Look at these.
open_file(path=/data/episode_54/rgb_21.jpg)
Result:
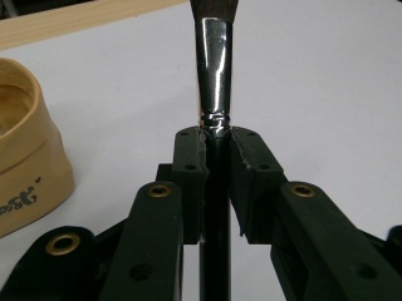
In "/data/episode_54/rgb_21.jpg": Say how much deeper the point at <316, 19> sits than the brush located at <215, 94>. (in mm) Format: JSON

{"answer_mm": 285}

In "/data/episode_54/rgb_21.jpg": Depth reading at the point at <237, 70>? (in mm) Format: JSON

{"answer_mm": 283}

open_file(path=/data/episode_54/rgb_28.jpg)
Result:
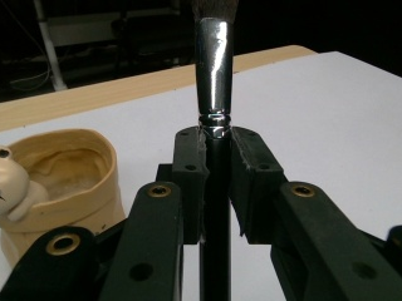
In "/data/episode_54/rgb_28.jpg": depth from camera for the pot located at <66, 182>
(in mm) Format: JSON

{"answer_mm": 215}

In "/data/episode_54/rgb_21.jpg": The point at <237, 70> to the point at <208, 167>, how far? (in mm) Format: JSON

{"answer_mm": 215}

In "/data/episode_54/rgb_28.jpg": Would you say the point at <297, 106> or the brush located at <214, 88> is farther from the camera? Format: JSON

{"answer": "point at <297, 106>"}

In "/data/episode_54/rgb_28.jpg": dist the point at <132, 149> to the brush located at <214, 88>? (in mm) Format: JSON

{"answer_mm": 215}

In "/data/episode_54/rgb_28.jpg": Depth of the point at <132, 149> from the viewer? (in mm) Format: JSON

{"answer_mm": 289}

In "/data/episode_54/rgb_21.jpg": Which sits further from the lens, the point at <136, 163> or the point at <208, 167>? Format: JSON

{"answer": "point at <136, 163>"}

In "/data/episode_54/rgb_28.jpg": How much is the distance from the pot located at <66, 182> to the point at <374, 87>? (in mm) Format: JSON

{"answer_mm": 492}

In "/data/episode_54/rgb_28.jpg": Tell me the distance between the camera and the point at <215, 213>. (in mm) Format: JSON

{"answer_mm": 87}

